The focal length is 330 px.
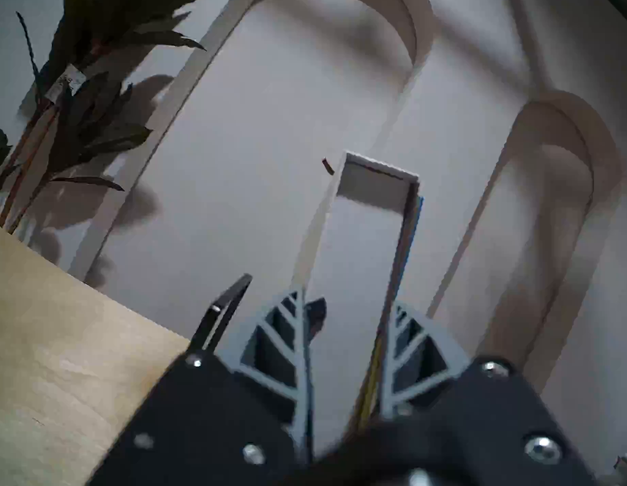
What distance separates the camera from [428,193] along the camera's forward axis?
130.6 cm

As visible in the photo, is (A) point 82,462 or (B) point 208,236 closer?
(A) point 82,462

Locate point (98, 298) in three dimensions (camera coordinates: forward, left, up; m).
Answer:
(0.403, 0.264, -0.070)

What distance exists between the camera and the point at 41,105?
92.2 cm

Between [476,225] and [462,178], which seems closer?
[462,178]

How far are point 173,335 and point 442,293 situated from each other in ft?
4.534

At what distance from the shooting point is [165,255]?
1378 millimetres

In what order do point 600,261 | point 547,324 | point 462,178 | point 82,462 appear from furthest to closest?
point 547,324 > point 600,261 > point 462,178 > point 82,462

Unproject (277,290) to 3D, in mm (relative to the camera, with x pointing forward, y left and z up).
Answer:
(1441, 155, -207)

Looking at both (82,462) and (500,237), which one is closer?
(82,462)

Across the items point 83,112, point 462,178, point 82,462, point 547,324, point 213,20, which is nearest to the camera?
point 82,462

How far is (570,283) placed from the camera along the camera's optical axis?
1565 mm

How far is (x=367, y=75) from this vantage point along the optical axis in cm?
142.0

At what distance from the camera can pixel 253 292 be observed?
1.430m

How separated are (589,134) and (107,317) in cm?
222.3

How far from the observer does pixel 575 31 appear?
1.352m

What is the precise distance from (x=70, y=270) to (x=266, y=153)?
0.863 meters

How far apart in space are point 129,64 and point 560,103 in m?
2.014

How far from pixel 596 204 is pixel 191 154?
2098 millimetres

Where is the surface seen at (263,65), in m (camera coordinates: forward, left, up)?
(1.363, 0.225, 0.763)

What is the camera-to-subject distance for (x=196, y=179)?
1.370 metres

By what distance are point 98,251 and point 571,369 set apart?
2.260 meters

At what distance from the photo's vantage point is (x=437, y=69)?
127.1 centimetres
